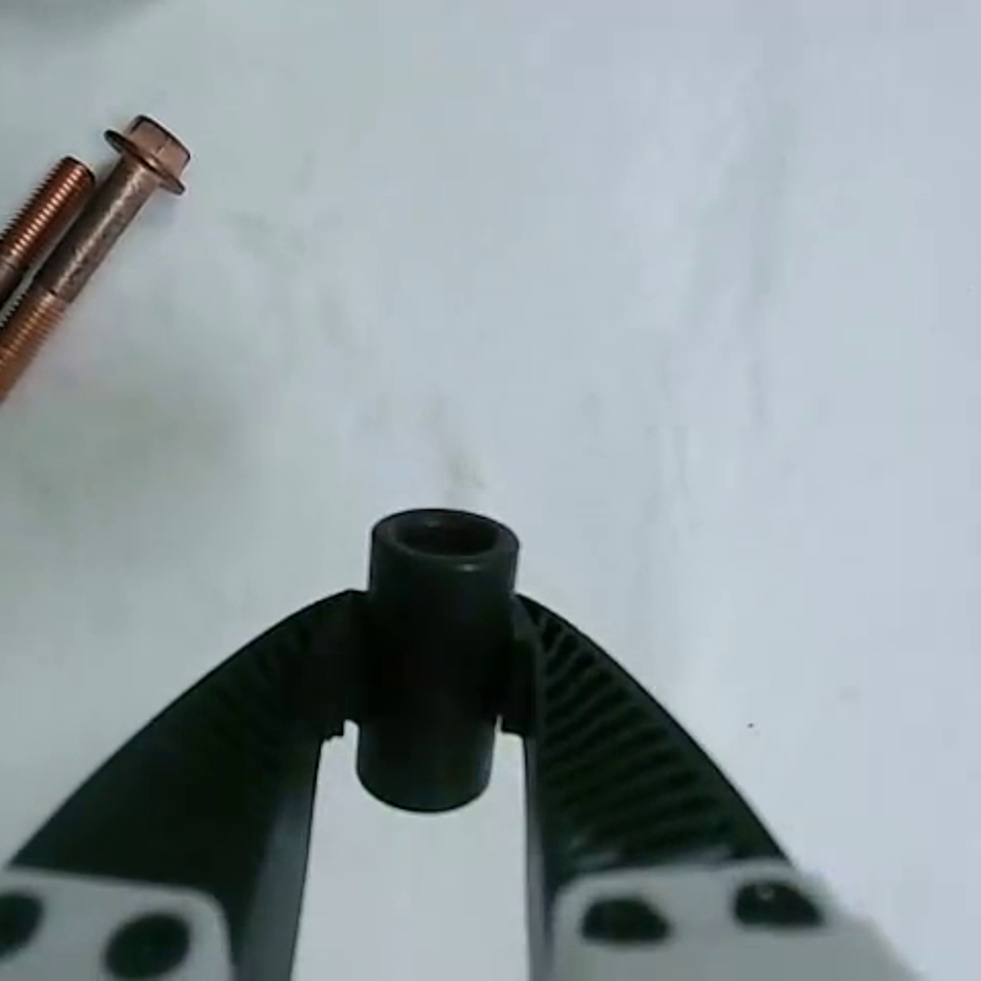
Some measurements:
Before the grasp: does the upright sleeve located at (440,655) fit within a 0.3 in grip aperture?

No.

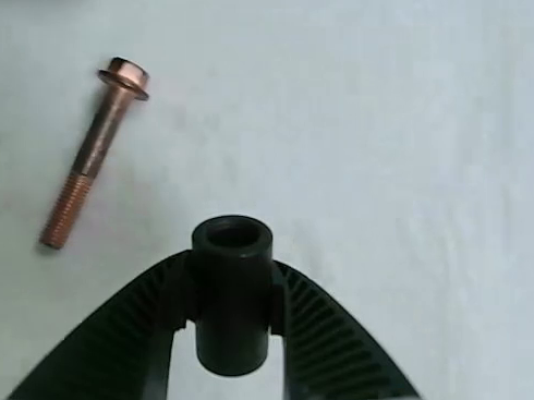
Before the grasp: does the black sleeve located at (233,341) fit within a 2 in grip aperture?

Yes.

